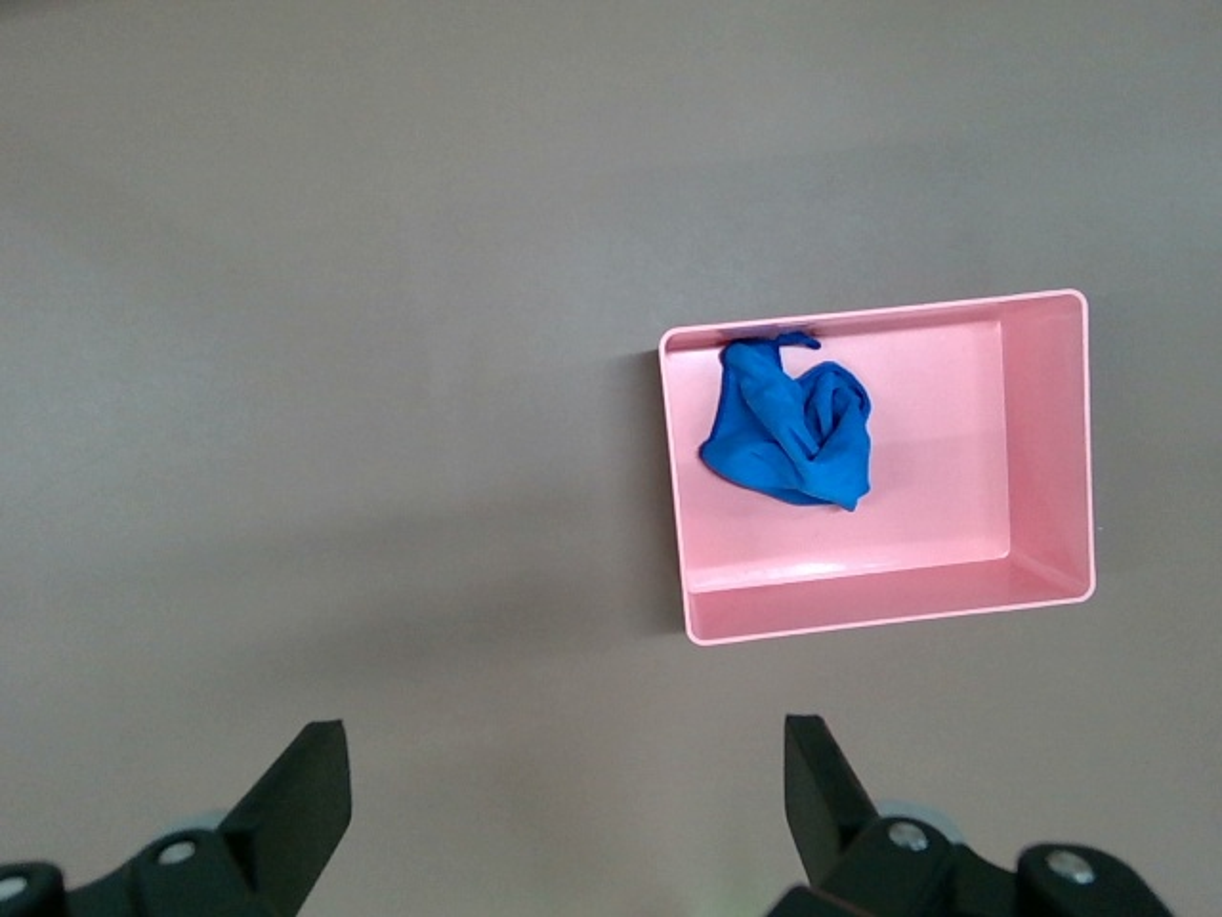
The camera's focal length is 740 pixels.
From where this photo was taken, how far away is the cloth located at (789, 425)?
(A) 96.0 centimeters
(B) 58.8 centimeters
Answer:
(B)
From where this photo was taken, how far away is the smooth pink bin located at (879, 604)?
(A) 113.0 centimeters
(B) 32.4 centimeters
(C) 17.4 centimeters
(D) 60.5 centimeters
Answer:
(D)
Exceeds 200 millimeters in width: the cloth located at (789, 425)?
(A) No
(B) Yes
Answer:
(A)
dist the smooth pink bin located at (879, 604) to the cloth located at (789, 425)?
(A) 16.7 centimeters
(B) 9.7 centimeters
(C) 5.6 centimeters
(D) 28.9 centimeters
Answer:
(A)
